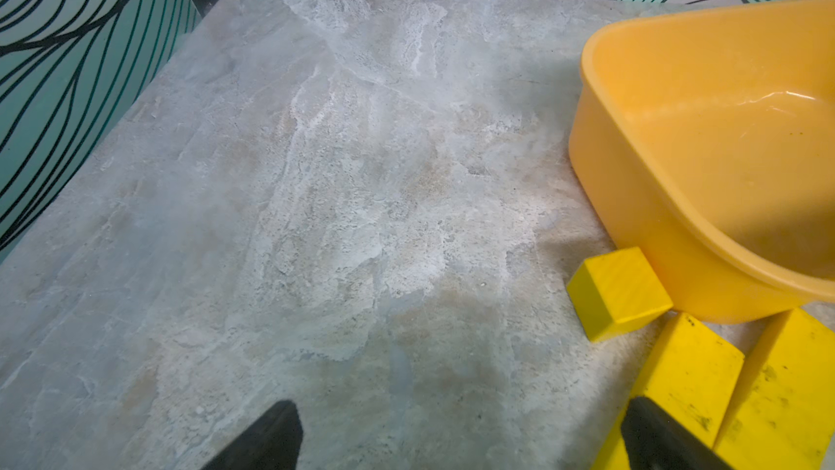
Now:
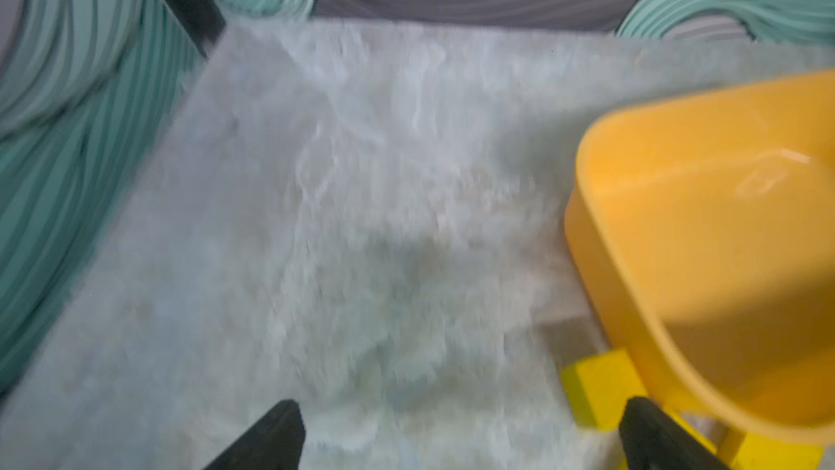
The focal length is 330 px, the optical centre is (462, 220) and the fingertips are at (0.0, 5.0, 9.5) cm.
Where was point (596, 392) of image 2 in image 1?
[609, 286]
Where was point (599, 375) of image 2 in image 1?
[612, 268]
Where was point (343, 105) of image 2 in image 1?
[343, 51]
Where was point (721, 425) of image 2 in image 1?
[757, 323]
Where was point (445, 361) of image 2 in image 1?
[443, 275]
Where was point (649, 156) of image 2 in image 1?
[657, 79]
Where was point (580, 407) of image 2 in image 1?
[591, 304]
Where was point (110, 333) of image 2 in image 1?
[82, 243]
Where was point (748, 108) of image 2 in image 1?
[754, 36]
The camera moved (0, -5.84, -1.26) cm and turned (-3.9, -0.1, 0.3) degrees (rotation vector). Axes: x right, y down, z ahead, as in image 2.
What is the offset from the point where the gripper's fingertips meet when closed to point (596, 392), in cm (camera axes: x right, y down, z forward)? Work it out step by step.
In image 1: (609, 286)
Lens distortion: small
Corrected for the turn = (609, 286) rotated by (3.9, 0.1, -0.3) degrees = (608, 262)
Parallax in y = 262 - 392 = -130 px
Pixels from centre = 262 - 220 = 42 px
Depth = (focal length · move down - pixels from centre · move ahead) / parallax = (330 · (-5.84) - 42 · (-1.26)) / (-130) = (-1927.2 - (-52.92)) / (-130) = -1874.28 / (-130) = 14.4 cm
Right of the camera ≈ 5.9 cm
Down from the camera ≈ 7.1 cm
Offset = (right, down, depth) - fingertips = (5.9, 7.1, 14.4) - (0.0, 5.0, 9.5) = (5.9, 2.1, 4.9) cm
Between the fingers? no
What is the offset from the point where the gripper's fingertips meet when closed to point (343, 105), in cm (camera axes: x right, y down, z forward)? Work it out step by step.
In image 1: (343, 51)
Lens distortion: small
Corrected for the turn = (343, 51) rotated by (3.9, 0.1, -0.3) degrees = (338, 22)
Parallax in y = 22 - 105 = -83 px
Pixels from centre = 22 - 220 = -198 px
Depth = (focal length · move down - pixels from centre · move ahead) / parallax = (330 · (-5.84) - (-198) · (-1.26)) / (-83) = (-1927.2 - 249.48) / (-83) = -2176.68 / (-83) = 26.2 cm
Right of the camera ≈ -9.5 cm
Down from the camera ≈ -8.6 cm
Offset = (right, down, depth) - fingertips = (-9.5, -8.6, 26.2) - (0.0, 5.0, 9.5) = (-9.5, -13.6, 16.7) cm
Between the fingers? no
